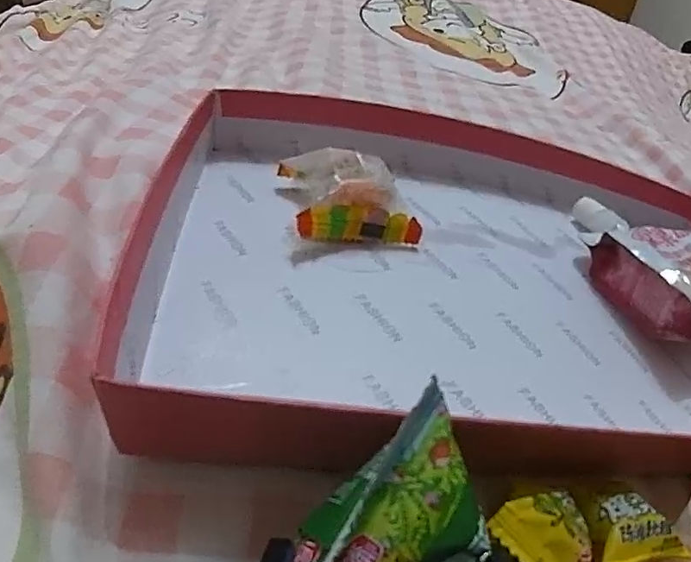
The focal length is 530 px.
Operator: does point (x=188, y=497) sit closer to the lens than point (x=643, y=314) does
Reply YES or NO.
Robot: YES
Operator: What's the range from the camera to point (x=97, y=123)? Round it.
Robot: Around 24 centimetres
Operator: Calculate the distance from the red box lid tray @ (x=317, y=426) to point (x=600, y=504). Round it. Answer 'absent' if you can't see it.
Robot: Around 8 centimetres
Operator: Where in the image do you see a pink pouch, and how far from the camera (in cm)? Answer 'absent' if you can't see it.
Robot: (x=670, y=281), 18 centimetres
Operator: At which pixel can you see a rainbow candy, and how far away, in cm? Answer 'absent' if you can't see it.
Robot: (x=357, y=224), 20 centimetres
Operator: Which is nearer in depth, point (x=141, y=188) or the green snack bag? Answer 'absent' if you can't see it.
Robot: The green snack bag
